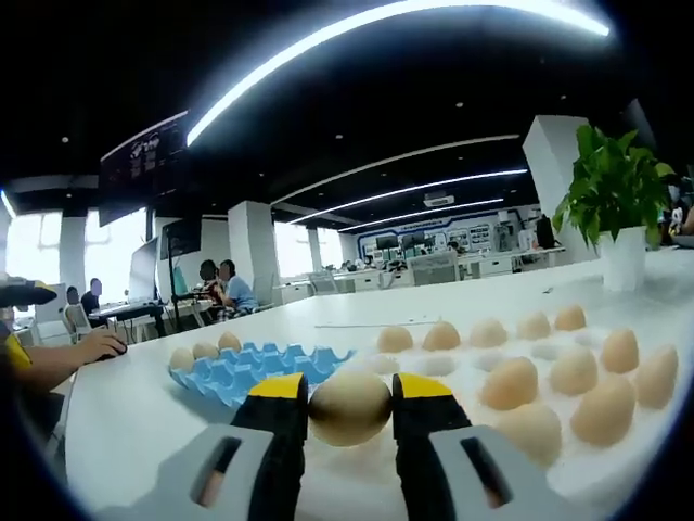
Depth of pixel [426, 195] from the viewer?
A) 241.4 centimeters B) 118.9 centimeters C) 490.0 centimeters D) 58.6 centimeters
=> C
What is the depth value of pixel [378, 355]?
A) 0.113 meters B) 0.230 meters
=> B
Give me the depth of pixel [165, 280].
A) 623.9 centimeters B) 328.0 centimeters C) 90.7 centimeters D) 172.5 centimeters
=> B
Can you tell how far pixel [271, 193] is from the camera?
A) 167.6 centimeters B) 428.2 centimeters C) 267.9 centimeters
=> B
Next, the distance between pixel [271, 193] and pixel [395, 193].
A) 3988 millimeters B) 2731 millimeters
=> B
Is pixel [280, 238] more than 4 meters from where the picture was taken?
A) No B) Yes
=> B
